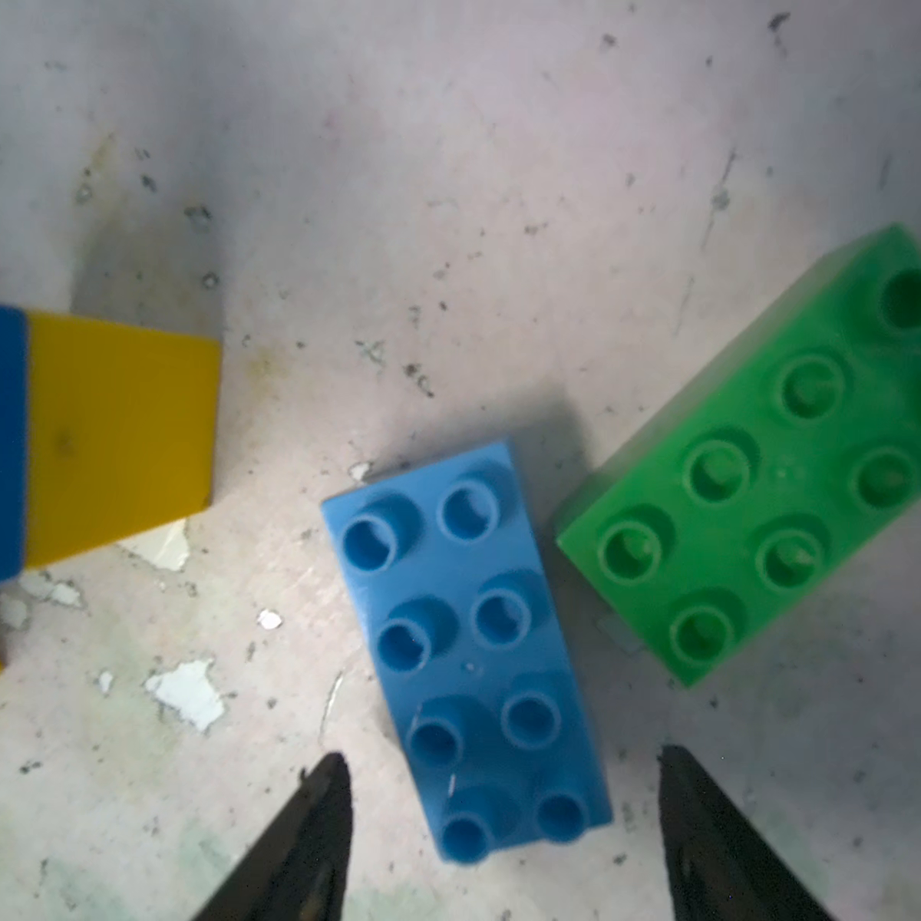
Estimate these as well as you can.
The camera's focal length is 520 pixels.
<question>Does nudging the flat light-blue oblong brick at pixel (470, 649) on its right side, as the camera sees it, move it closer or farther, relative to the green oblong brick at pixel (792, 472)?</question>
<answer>farther</answer>
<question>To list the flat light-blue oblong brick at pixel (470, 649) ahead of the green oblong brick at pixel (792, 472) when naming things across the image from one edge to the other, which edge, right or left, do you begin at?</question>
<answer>left</answer>
